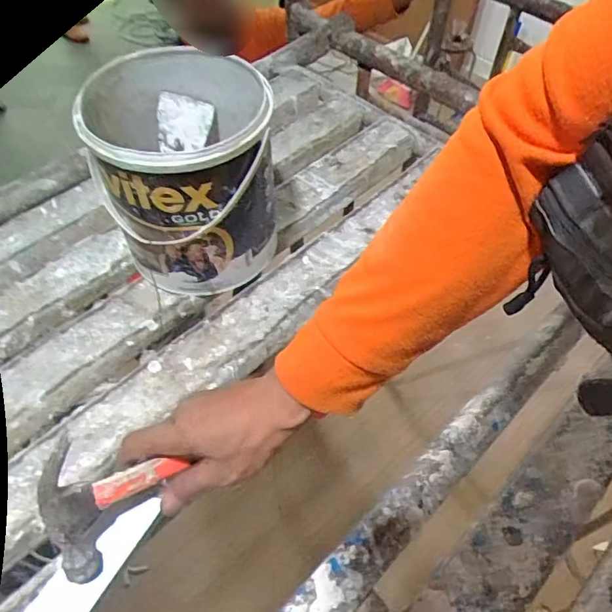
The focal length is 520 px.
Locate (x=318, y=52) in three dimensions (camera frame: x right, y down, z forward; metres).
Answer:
(0.023, -0.477, 0.973)

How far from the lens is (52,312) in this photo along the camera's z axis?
58.0 cm

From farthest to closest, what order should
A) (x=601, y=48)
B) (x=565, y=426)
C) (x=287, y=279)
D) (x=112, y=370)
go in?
(x=287, y=279)
(x=112, y=370)
(x=565, y=426)
(x=601, y=48)

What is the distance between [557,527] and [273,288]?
36.2 cm

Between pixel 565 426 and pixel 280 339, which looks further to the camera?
pixel 280 339

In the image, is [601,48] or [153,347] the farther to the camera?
[153,347]

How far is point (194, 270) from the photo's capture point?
0.553m

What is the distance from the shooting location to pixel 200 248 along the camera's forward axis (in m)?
0.531

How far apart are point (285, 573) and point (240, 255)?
1958 millimetres

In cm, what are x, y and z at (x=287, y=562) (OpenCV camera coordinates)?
(-7.5, 106.3, 214.5)

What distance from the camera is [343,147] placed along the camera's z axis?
29.83 inches

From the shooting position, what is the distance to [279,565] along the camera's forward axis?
212.7 cm

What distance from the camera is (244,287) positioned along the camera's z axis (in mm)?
598

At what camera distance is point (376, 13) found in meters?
1.295

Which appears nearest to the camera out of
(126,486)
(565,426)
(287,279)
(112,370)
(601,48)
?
(601,48)

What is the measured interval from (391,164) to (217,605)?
1940 mm

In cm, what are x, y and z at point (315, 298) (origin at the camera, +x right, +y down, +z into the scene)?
(1.1, -0.9, 59.2)

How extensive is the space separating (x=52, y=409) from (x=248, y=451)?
246 millimetres

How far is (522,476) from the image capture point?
46.7 cm

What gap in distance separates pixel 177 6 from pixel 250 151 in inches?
71.39

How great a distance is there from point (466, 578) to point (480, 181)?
313 millimetres

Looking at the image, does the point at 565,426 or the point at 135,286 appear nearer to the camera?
the point at 565,426

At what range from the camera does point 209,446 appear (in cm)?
38.5
